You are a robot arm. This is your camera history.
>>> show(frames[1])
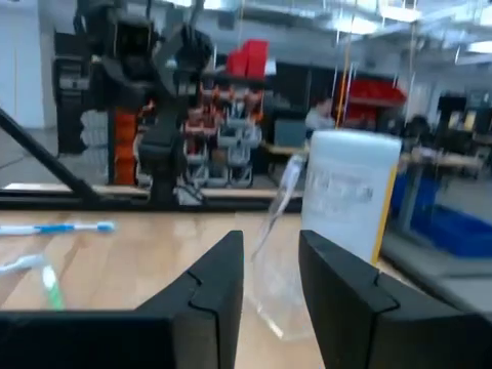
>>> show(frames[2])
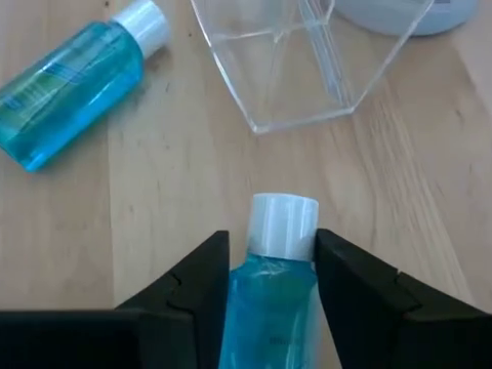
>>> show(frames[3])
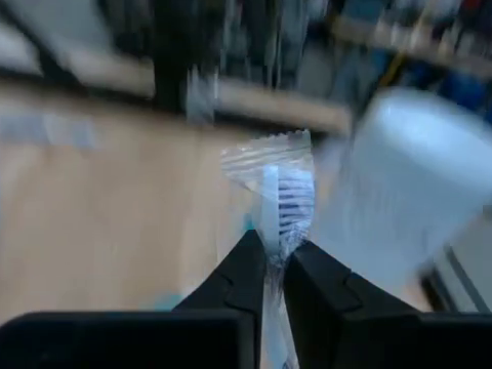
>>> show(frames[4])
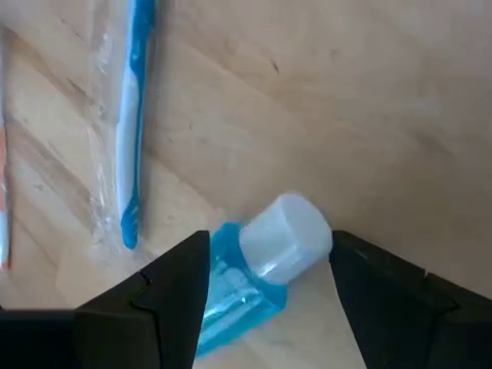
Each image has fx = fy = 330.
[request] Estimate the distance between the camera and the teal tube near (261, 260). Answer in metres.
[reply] ~0.10m.
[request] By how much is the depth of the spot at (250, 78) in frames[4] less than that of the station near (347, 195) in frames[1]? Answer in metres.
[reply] 0.27m.
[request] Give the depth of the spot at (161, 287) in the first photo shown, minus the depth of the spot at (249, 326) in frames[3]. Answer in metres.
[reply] 0.38m.
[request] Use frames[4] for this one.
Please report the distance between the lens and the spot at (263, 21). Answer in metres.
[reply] ~0.10m.
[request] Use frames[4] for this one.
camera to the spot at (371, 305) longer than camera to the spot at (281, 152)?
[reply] Nope.
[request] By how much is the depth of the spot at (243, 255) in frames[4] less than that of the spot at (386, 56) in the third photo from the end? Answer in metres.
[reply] 0.07m.
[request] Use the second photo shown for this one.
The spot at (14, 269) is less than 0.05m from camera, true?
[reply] Nope.
